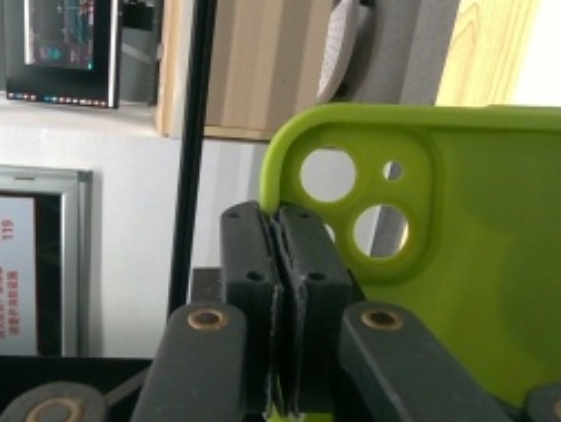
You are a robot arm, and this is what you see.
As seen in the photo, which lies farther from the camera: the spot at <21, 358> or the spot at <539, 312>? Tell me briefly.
The spot at <21, 358>, by depth.
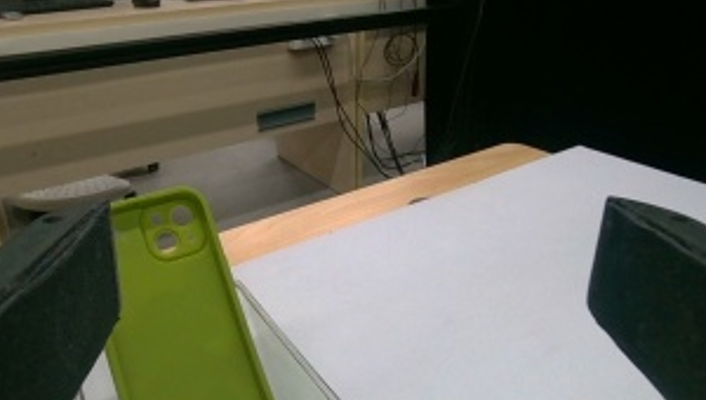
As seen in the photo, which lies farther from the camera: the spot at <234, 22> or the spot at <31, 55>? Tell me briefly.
The spot at <234, 22>, by depth.
